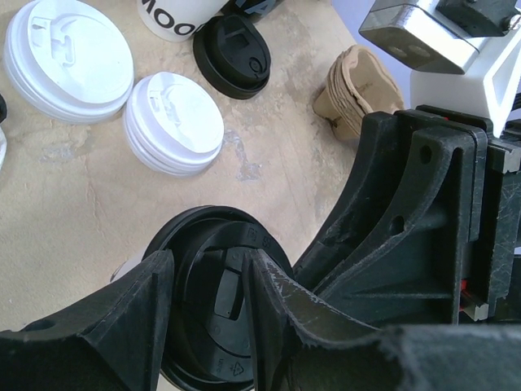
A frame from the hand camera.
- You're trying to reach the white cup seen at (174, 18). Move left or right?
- left
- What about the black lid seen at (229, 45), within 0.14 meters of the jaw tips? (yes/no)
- no
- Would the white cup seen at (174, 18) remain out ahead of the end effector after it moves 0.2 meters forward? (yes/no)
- yes
